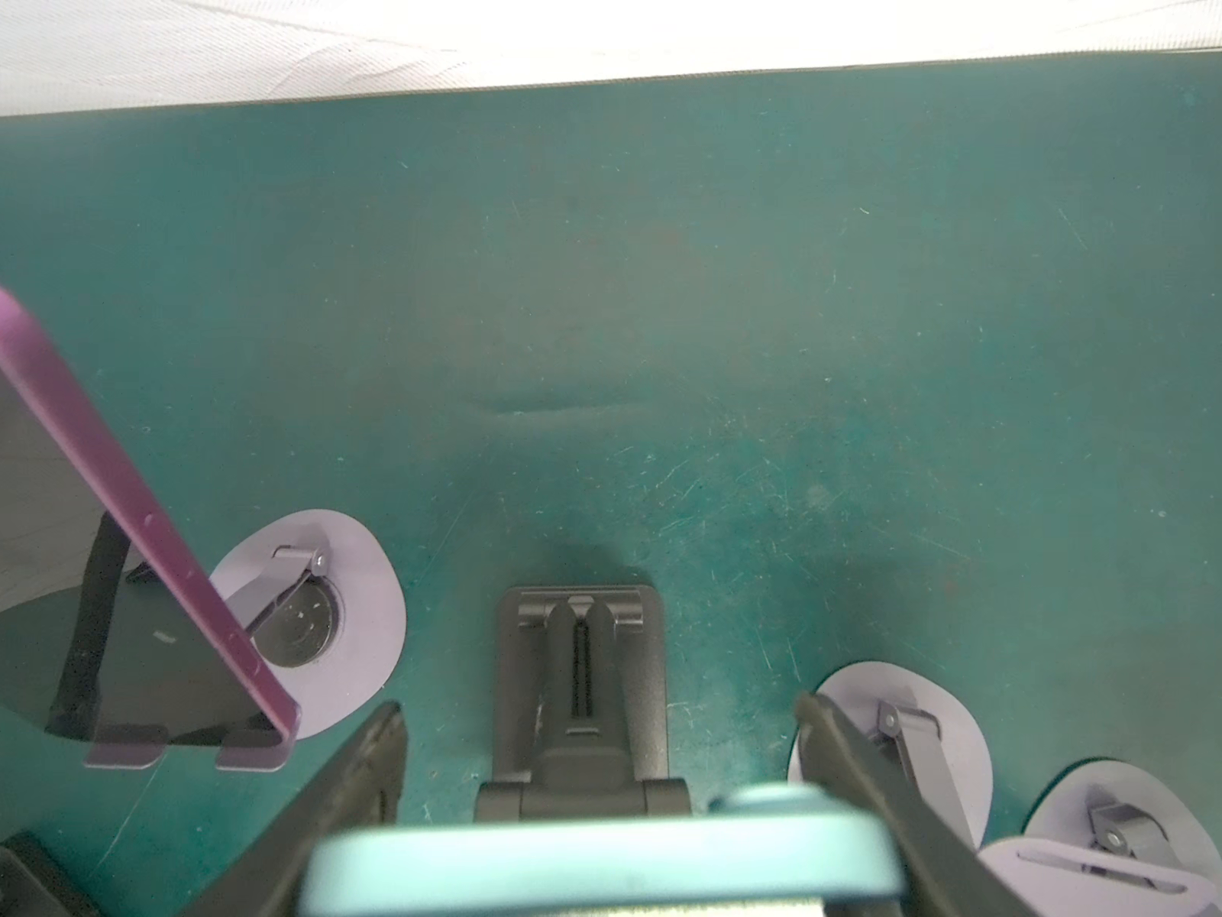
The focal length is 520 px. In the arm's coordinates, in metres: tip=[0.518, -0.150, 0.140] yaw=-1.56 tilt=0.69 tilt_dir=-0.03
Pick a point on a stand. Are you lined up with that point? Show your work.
Stand: pixel (581, 690)
Spot straight below the gripper: (589, 739)
Gap right in the picture ≈ 0.000 m
Gap up in the picture ≈ -0.004 m
Picture right, in the arm's axes = (cos(yaw), sin(yaw)) = (cos(-1.56), sin(-1.56)) = (0.011, -1.000)
Picture up, in the arm's axes = (-sin(yaw), cos(yaw)) = (1.000, 0.011)
Move = gap right × picture right + gap up × picture up = 0.000 × (0.011, -1.000) + (-0.004) × (1.000, 0.011) = (-0.004, 0.000) m
Goal = tip + move = (0.518, -0.150) + (-0.004, 0.000) = (0.514, -0.150) m
Length of the move = √((-0.004)² + 0.000²) = 0.004 m
Lined up (within 0.02 m)? 0.004 < 0.02, so yes
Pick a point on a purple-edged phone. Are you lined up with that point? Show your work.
Purple-edged phone: pixel (69, 476)
Spot straight below the gripper: (589, 739)
Gap right in the picture ≈ -0.084 m
Gap up in the picture ≈ 0.043 m
Picture right, in the arm's axes = (cos(yaw), sin(yaw)) = (cos(-1.56), sin(-1.56)) = (0.011, -1.000)
Picture up, in the arm's axes = (-sin(yaw), cos(yaw)) = (1.000, 0.011)
Move = gap right × picture right + gap up × picture up = -0.084 × (0.011, -1.000) + 0.043 × (1.000, 0.011) = (0.042, 0.084) m
Goal = tip + move = (0.518, -0.150) + (0.042, 0.084) = (0.560, -0.066) m
Length of the move = √(0.042² + 0.084²) = 0.094 m
Lined up (within 0.02 m)? 0.094 ≥ 0.02, so no
